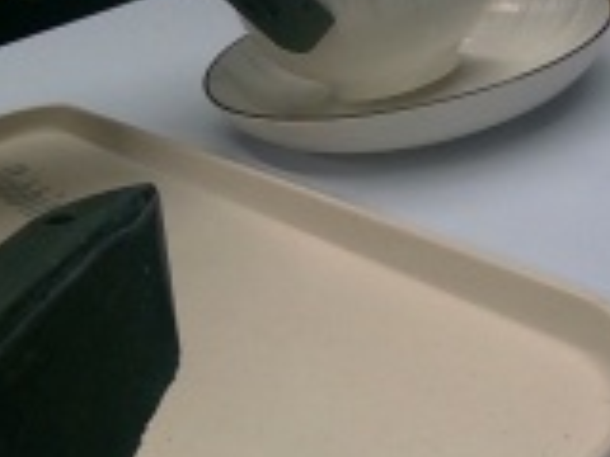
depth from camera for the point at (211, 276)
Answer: Depth: 10.9 in.
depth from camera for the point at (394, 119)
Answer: Depth: 11.3 in.
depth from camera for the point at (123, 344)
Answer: Depth: 3.4 in.
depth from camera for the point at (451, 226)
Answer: Depth: 10.5 in.
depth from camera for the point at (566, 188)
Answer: Depth: 10.5 in.
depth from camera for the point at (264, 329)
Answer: Depth: 9.6 in.
